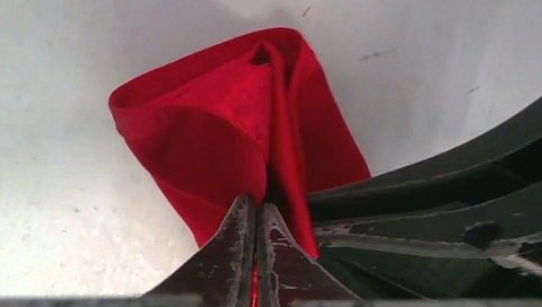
please estimate depth for the spot at (471, 1)
[mm] Return JSON.
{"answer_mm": 217}
Which is at less depth: the spot at (479, 220) or the spot at (2, 274)? Return JSON.
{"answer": "spot at (479, 220)"}
I'd like the distance from the camera to the spot at (513, 52). [mm] Return JSON.
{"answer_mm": 234}
Estimate depth: the spot at (388, 280). [mm] Return JSON.
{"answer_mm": 150}
